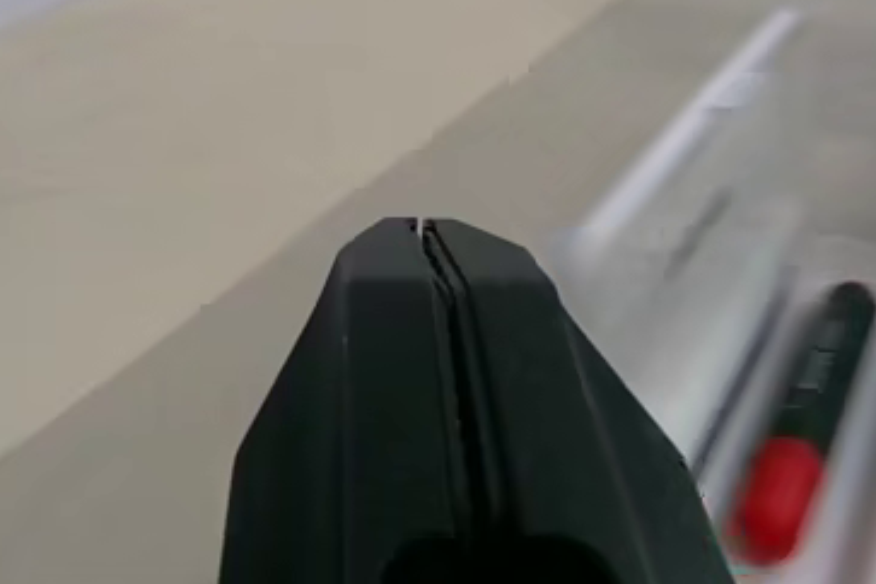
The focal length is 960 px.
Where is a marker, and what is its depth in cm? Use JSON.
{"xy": [792, 459], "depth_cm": 25.5}
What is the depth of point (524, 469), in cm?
6.1
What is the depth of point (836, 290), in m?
0.319
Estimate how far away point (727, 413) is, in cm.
28.7
